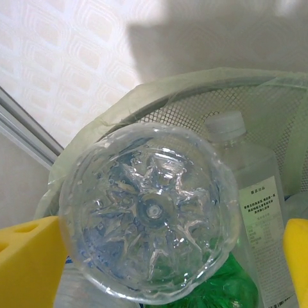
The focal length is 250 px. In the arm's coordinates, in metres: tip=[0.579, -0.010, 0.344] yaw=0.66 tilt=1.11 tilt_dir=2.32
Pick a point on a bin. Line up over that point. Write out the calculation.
Bin: at (277, 108)
Spot straight below the gripper: (190, 256)
Gap right in the image: about 0.069 m
Gap up in the image: about 0.111 m
Image right, in the arm's axes = (cos(yaw), sin(yaw)) = (cos(0.66), sin(0.66)) = (0.790, 0.613)
Image up, in the arm's axes = (-sin(yaw), cos(yaw)) = (-0.613, 0.790)
Move = gap right * image right + gap up * image up = 0.069 * (0.790, 0.613) + 0.111 * (-0.613, 0.790) = (-0.014, 0.130) m
New position = tip + move = (0.579, -0.010) + (-0.014, 0.130) = (0.565, 0.120) m
Distance to move = sqrt((-0.014)^2 + 0.130^2) = 0.131 m
Lined up before moving (within 0.02 m)? 0.131 >= 0.02, so no
